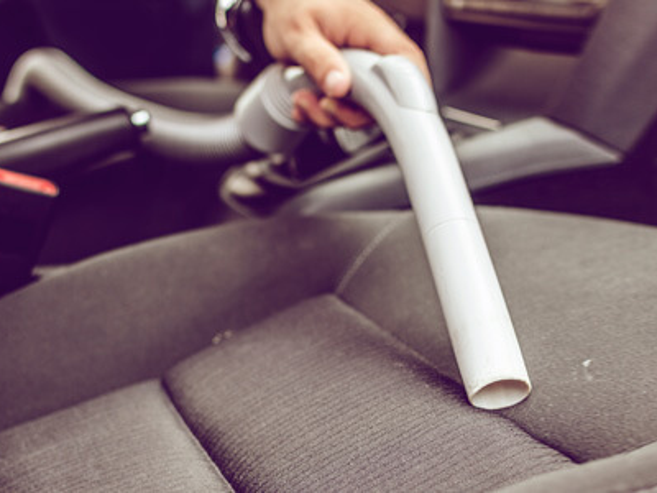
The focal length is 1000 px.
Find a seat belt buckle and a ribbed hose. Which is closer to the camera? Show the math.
Seat belt buckle: at (5, 230), depth ≈ 77.6 cm
Ribbed hose: at (105, 97), depth ≈ 114.7 cm
Comparison: 77.6 < 114.7
Closer: seat belt buckle
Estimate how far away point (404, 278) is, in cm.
73.5
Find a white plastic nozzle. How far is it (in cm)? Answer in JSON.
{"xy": [444, 229], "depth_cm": 64.5}
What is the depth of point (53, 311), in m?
0.747
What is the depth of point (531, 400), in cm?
60.1
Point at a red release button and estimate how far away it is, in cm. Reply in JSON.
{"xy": [22, 181], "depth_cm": 76.8}
